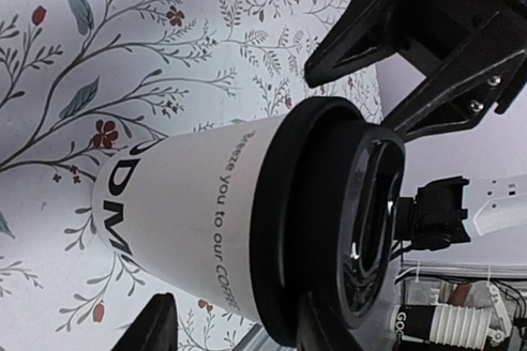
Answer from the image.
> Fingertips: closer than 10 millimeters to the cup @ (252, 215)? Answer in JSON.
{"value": false}
